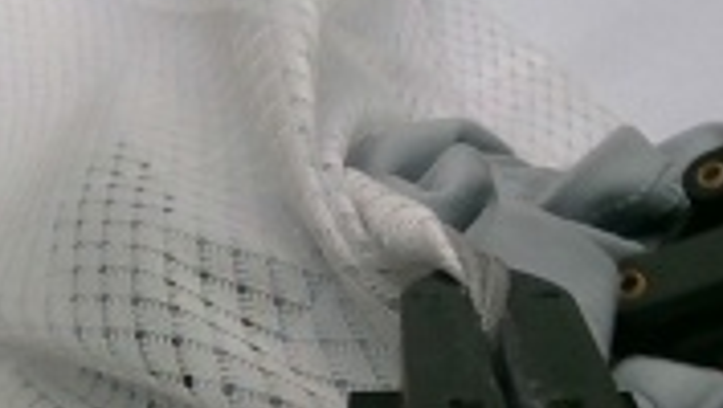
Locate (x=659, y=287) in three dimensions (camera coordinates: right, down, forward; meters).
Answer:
(0.041, 0.011, 0.119)

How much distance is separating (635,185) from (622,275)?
1.5 cm

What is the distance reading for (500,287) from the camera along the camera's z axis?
10.4cm

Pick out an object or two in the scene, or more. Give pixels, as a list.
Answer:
- mesh bag [136, 214]

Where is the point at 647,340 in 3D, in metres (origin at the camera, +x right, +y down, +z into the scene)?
(0.041, 0.019, 0.123)

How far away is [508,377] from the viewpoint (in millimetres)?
87

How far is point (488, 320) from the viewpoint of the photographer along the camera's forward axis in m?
0.099

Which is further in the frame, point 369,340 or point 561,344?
point 369,340

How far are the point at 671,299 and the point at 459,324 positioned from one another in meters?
0.039

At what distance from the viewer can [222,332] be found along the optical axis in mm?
128

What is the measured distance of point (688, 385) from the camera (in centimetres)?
10.6

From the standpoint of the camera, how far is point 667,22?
0.326m

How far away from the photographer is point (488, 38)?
1.032ft

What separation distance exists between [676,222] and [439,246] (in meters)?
0.047

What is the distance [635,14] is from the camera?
1.082ft

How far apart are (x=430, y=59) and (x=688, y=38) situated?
0.097 meters
